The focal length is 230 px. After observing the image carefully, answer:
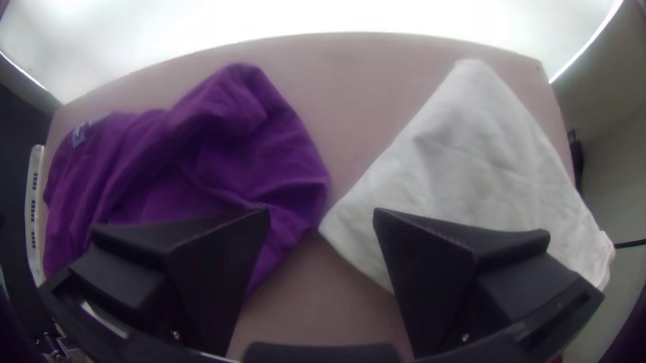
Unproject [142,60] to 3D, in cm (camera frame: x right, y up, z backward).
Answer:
(-32.0, 16.6, -28.9)

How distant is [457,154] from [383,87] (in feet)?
0.339

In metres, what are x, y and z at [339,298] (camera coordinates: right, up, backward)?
(0.013, -0.121, -0.167)

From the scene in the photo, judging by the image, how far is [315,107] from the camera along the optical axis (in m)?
0.215

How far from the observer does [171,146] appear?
0.575ft

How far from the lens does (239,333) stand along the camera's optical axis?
0.529ft

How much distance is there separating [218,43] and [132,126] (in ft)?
0.514

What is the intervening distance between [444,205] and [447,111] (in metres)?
0.067

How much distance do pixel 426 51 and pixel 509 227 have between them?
0.646ft

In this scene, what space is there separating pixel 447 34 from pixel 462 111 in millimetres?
167

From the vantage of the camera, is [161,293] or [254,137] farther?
[254,137]

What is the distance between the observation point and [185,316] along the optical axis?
1.54 inches

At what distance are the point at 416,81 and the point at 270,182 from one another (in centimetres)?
17.0

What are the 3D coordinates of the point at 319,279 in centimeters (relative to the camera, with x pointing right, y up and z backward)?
(-0.4, -10.5, -17.3)

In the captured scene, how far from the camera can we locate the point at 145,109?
244 mm

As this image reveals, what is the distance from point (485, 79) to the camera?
147mm

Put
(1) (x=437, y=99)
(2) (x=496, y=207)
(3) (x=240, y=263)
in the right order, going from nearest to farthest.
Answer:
1. (3) (x=240, y=263)
2. (2) (x=496, y=207)
3. (1) (x=437, y=99)

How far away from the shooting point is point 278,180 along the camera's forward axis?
0.183 m

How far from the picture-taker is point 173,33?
292 mm

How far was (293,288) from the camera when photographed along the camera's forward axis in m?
0.172

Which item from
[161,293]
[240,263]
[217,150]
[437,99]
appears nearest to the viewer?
[161,293]

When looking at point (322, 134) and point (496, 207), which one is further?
point (322, 134)

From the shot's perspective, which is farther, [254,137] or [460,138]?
[254,137]
